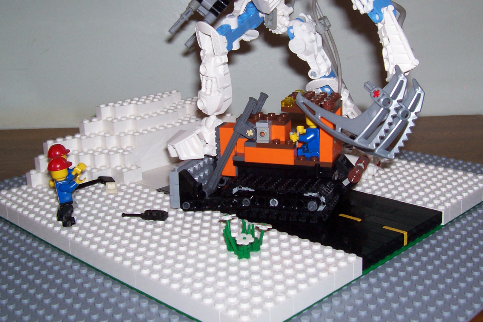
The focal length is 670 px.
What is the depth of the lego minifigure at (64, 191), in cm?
41.8
